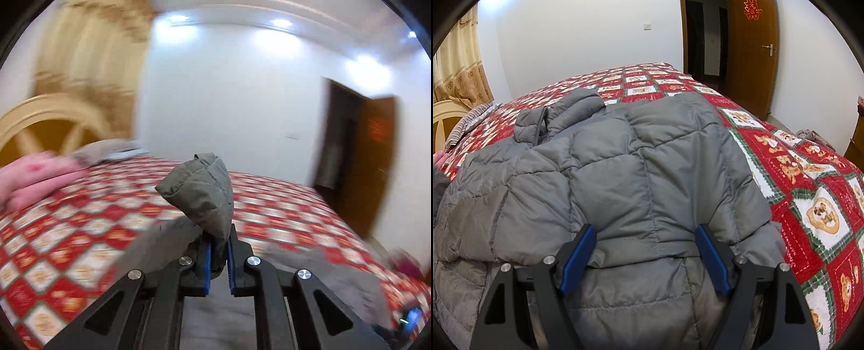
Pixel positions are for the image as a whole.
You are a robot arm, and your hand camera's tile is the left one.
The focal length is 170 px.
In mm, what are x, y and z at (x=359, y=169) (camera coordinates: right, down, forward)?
(2061, -232, 1734)

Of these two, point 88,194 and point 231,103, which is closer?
point 88,194

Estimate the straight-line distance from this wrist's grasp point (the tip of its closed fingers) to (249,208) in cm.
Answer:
50.0

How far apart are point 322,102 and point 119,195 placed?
7.928ft

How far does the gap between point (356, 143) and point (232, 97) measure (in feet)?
6.49

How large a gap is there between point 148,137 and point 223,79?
1.23m

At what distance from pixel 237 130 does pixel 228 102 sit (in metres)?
0.36

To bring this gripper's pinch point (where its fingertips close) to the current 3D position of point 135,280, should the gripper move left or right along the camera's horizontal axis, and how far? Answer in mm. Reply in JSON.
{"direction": "left", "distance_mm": 35}

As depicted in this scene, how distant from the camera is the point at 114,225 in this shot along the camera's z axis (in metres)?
0.36

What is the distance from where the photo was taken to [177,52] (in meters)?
1.70

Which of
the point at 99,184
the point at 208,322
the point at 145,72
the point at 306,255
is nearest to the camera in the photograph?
the point at 208,322

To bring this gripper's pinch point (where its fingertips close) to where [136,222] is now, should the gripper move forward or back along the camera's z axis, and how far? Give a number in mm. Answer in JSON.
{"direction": "forward", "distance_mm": 264}

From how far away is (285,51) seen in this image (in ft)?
5.09

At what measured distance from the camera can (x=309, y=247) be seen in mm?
404

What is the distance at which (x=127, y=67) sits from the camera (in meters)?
1.33

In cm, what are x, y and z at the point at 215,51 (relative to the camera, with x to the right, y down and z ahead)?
(-1.9, -175.6, 166.0)

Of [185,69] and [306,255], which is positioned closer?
[306,255]

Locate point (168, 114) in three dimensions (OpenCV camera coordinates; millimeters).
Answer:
(-604, -911, 1929)

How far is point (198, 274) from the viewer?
0.07m

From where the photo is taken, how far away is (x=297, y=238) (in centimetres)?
44.6

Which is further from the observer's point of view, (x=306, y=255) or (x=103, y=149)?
(x=103, y=149)

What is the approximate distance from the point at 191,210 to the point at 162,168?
0.97m

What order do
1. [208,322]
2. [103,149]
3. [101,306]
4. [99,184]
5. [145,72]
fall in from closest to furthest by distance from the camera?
[101,306] → [208,322] → [99,184] → [103,149] → [145,72]

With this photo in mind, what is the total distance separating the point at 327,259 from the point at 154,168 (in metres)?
0.94

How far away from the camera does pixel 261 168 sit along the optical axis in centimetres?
202.4

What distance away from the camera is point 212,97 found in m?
1.84

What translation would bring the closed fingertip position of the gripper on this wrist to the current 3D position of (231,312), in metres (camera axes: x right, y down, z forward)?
(0.024, 0.163, 0.074)
